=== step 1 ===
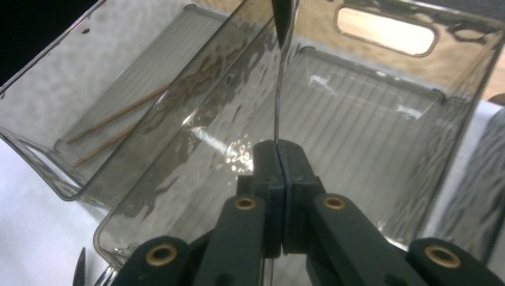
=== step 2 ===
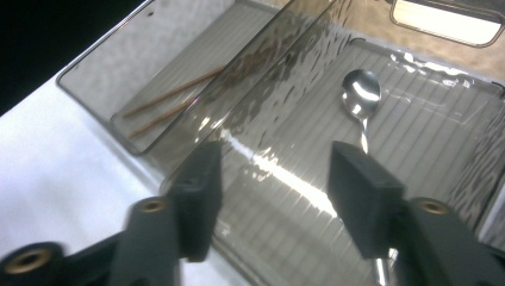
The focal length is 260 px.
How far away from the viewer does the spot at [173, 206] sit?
About 6.9 centimeters.

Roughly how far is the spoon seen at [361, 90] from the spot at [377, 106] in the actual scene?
About 2.1 centimeters.

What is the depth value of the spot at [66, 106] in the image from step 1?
About 28.7 centimeters.

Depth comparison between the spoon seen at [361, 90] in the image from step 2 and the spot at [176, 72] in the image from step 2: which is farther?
The spot at [176, 72] in the image from step 2.

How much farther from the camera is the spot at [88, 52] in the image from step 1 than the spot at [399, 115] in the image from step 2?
4.4 centimeters.

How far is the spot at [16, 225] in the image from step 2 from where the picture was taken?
About 27.4 centimeters.

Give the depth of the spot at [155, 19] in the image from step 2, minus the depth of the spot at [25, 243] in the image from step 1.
5.3 centimeters.

